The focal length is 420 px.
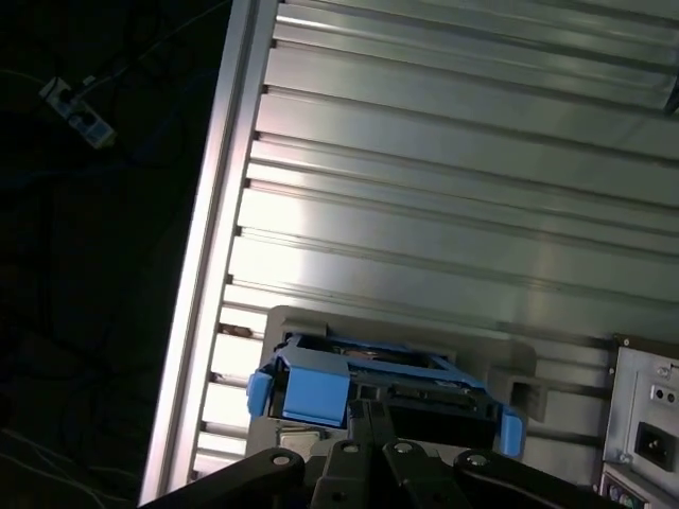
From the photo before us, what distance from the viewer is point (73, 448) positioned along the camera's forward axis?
3.680 ft

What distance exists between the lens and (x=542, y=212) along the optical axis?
1.134ft

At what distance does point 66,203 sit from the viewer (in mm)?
1116

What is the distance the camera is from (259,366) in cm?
32.9

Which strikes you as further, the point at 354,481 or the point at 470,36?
the point at 470,36

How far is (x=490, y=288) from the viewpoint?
342mm

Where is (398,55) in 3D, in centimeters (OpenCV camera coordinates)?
(4.9, -17.1, 34.8)

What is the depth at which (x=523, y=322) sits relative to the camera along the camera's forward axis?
341 millimetres

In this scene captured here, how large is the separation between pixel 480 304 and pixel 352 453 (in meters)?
0.260

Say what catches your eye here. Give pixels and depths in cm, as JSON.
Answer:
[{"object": "disk", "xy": [371, 367], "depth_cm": 21.2}]

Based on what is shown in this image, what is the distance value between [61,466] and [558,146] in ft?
4.541

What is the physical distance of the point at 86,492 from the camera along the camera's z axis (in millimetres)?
1131

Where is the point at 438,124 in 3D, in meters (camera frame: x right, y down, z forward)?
(0.082, -0.112, 0.346)

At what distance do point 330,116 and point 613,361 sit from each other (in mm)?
306

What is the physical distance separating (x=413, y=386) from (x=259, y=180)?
0.718 feet

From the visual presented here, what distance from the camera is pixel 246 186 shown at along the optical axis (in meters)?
0.343
